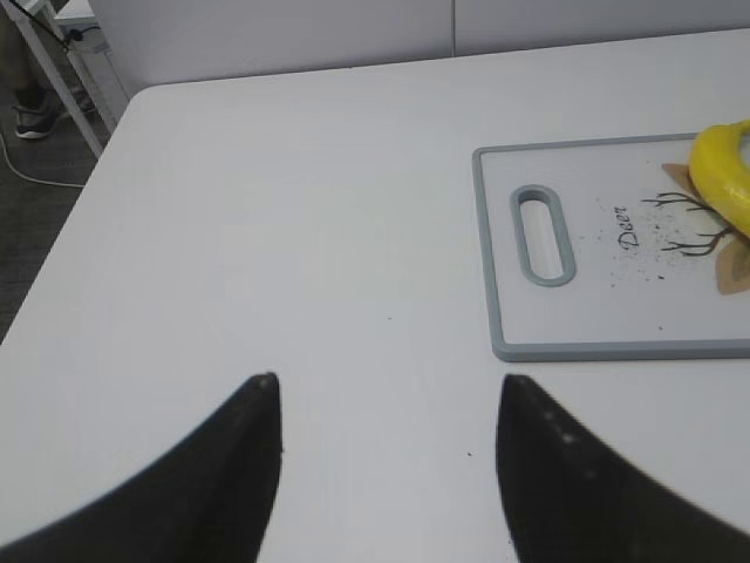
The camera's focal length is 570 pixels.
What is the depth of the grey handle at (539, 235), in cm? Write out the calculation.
Physical size ≈ 4.0 cm
Endpoints: (517, 240), (566, 230)
Size in pixels = √((566 - 517)² + (240 - 230)²) = 50 px
Distance from the camera = focal length × physical size / size in pixels = 570 × 4.0 / 50 = 45.6 cm
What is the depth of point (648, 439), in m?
0.346
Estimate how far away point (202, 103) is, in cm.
66.6
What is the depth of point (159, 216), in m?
0.541
